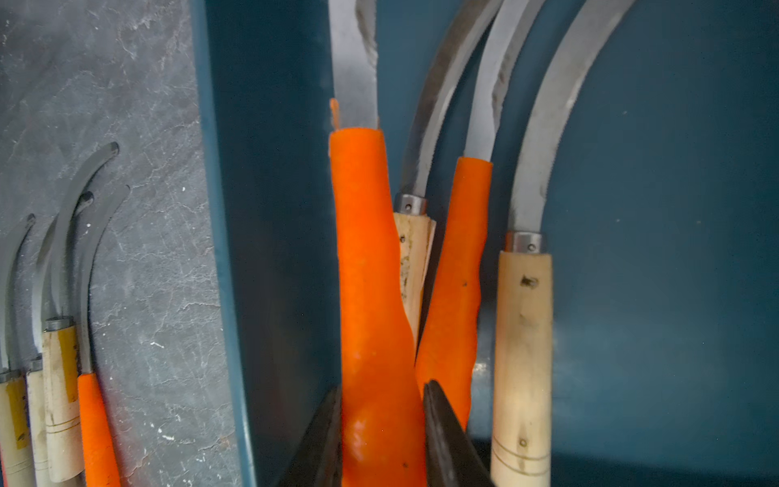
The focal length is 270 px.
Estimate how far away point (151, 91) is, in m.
0.204
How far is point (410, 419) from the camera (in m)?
0.078
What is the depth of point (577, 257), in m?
0.123
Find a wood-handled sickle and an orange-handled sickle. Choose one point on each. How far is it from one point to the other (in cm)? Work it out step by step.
Wood-handled sickle: at (523, 328), depth: about 11.1 cm
Orange-handled sickle: at (447, 347), depth: about 12.7 cm
Gap across the image: about 3.0 cm
Depth gap = 12.7 - 11.1 = 1.6 cm
Total distance = sqrt(gap across the image^2 + depth gap^2) = sqrt(3.0^2 + 1.6^2) = 3.4 cm
